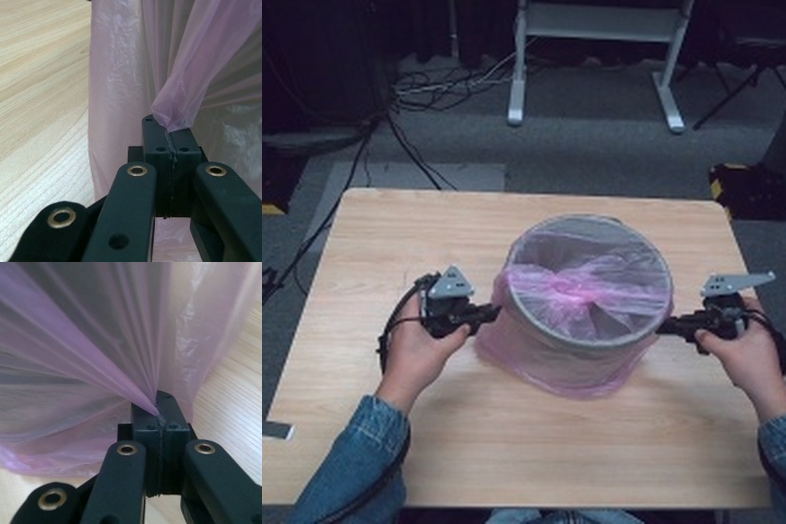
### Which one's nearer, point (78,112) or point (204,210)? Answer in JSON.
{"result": "point (204,210)"}

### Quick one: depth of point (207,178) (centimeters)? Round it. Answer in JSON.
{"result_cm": 7}

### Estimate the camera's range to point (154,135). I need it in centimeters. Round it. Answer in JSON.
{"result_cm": 10}

